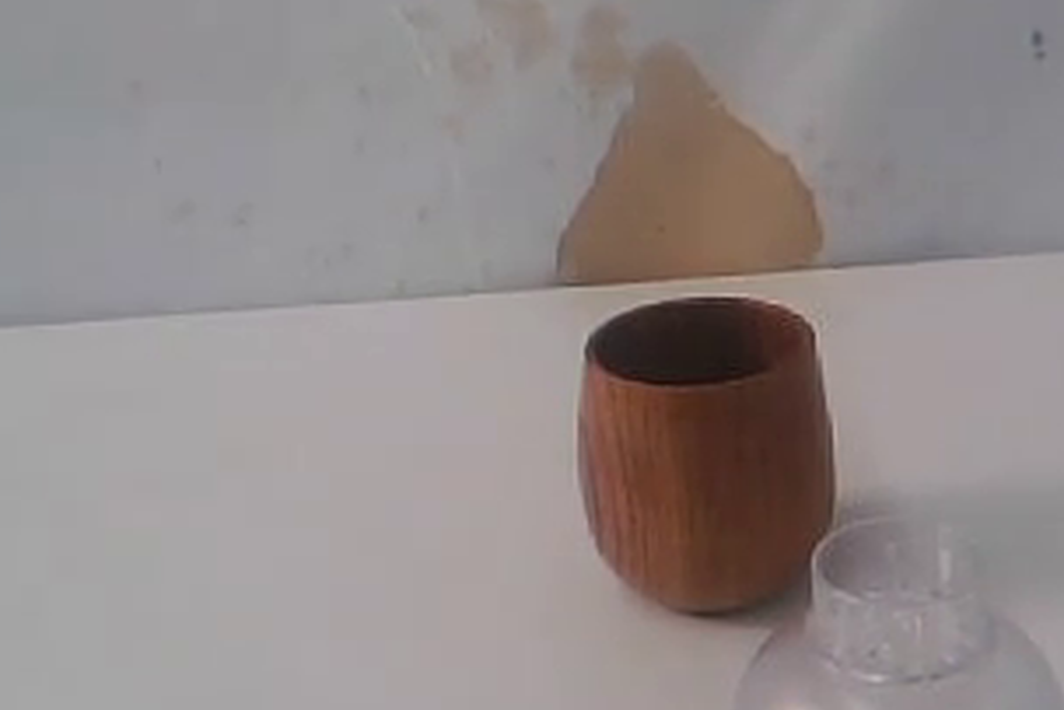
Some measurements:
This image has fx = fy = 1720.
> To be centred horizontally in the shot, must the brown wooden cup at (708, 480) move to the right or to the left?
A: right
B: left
B
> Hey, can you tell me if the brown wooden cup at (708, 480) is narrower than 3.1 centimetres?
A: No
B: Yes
A
